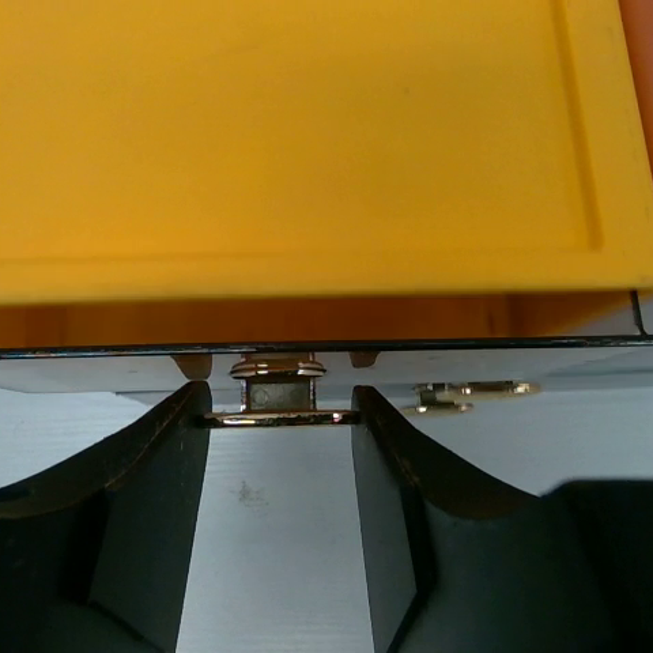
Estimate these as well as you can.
Estimate the straight-line distance from the gripper tips to the gold drawer handle at (276, 397). [cm] No need to be exact.

1 centimeter

